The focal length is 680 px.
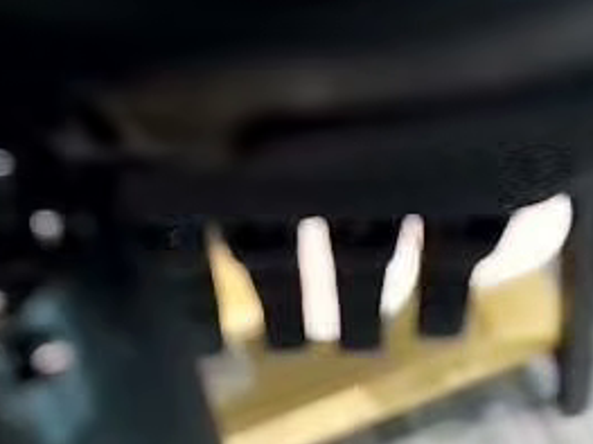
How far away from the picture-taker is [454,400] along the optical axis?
2.039 ft

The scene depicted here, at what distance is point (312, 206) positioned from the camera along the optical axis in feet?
0.22

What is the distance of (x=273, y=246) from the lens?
104 millimetres

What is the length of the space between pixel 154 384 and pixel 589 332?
0.49 m

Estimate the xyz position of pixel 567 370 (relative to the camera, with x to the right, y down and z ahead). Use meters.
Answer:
(0.219, 0.119, 0.527)

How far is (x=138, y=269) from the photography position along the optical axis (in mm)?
71

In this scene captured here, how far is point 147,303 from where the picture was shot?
70mm

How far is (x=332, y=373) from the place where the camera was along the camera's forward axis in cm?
58.3

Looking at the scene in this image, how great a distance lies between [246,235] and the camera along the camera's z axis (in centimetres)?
10.1

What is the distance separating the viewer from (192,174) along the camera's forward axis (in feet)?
0.21

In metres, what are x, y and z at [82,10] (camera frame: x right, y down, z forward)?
(-0.015, -0.015, 0.054)

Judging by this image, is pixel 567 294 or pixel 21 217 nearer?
pixel 21 217

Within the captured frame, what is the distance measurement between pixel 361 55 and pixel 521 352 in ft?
1.76

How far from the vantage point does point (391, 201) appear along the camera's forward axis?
6.4 cm

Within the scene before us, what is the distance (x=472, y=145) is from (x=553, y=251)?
374 millimetres

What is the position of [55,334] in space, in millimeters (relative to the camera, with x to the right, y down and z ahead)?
(-20, 10, 59)

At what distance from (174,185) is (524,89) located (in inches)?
1.24
